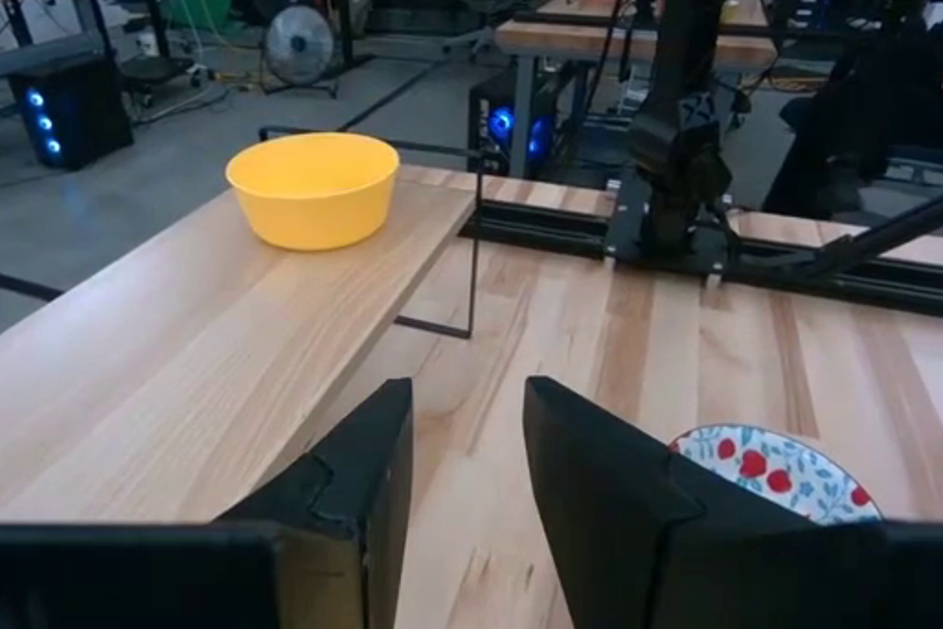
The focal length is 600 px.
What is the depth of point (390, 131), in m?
3.535
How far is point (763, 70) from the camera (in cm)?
155.7
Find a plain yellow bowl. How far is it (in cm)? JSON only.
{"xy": [324, 168], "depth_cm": 43.8}
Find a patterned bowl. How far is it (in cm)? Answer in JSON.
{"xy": [752, 455], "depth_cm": 38.7}
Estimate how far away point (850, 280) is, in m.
0.597
